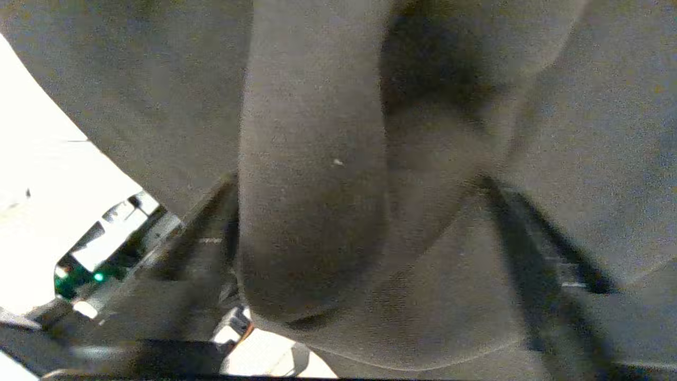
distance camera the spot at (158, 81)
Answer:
14.5 cm.
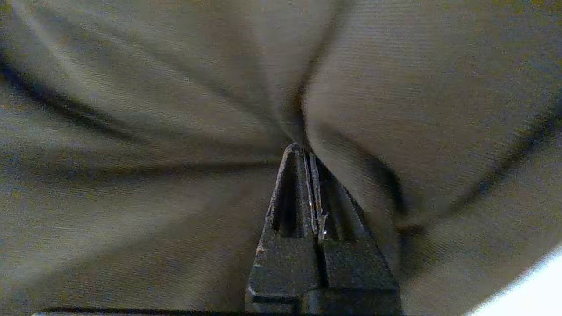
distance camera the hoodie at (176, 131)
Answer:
12.0 cm.
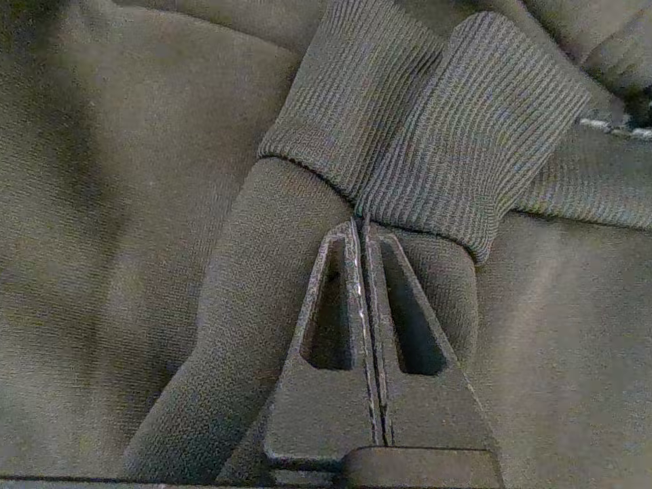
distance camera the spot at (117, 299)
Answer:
13.4 cm.
